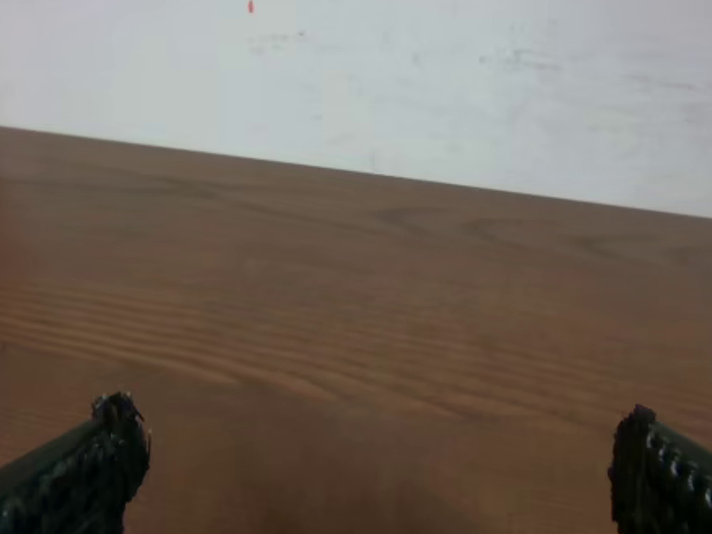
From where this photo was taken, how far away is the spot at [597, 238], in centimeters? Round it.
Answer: 52
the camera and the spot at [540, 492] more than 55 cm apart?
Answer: No.
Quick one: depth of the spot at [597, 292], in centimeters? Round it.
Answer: 44
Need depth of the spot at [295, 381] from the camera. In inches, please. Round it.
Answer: 13
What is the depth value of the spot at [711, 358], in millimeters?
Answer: 375
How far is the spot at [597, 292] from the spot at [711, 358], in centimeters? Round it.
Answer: 10
